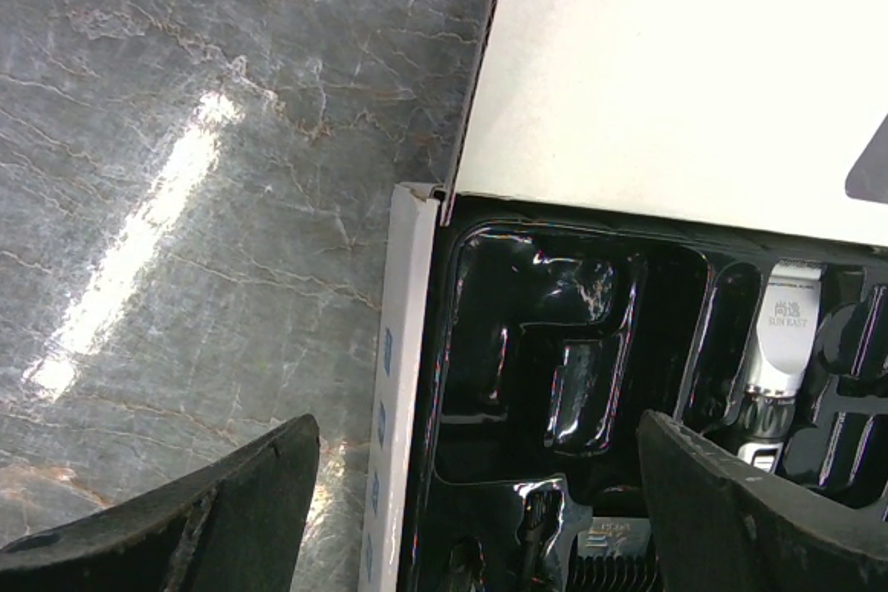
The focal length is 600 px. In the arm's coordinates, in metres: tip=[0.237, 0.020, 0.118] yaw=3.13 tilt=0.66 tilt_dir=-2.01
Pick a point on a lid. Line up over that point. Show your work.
Lid: at (800, 112)
Going straight down, the gripper lands at: (427, 362)
Error right in the image ≈ 0.118 m
Error up in the image ≈ 0.079 m
Image right, in the arm's axes = (cos(yaw), sin(yaw)) = (cos(3.13), sin(3.13)) = (-1.000, 0.012)
Image up, in the arm's axes = (-sin(yaw), cos(yaw)) = (-0.012, -1.000)
Move = error right · image right + error up · image up = 0.118 · (-1.000, 0.012) + 0.079 · (-0.012, -1.000) = (-0.119, -0.078) m
Target = tip + move = (0.237, 0.020) + (-0.119, -0.078) = (0.118, -0.058) m
Length of the move = √((-0.119)² + (-0.078)²) = 0.142 m
Lined up already (within 0.02 m)? 0.142 ≥ 0.02, so no
